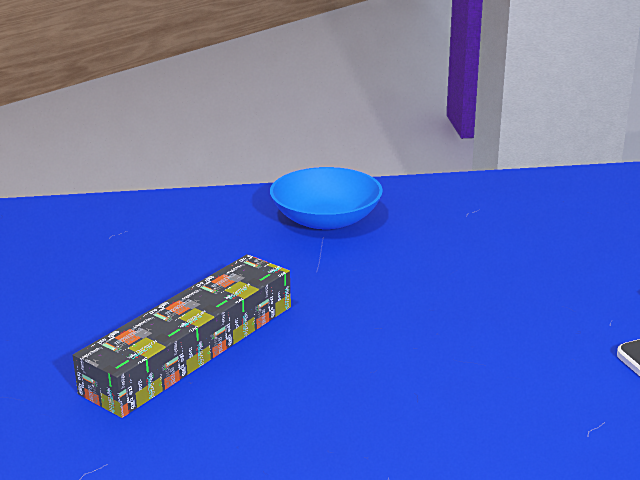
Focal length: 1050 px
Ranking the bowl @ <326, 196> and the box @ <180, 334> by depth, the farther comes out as the bowl.
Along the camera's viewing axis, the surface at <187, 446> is 71 cm out.
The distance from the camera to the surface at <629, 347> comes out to 79 cm.
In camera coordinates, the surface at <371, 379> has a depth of 77 cm.
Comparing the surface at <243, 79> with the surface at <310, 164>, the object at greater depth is the surface at <243, 79>.
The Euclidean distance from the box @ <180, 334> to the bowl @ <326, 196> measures 31 cm.
